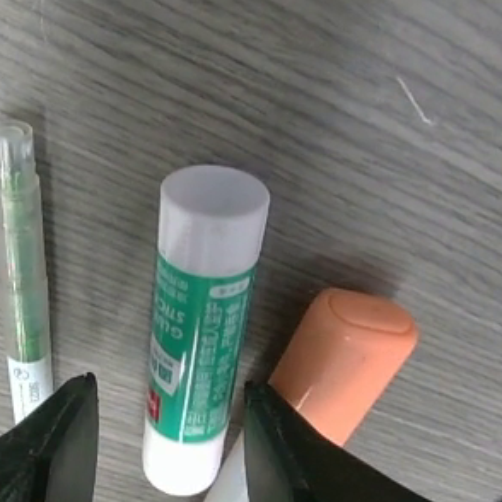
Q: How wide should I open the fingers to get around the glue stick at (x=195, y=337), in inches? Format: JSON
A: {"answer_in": 0.7}
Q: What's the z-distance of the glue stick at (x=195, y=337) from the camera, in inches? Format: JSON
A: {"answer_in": 5.1}
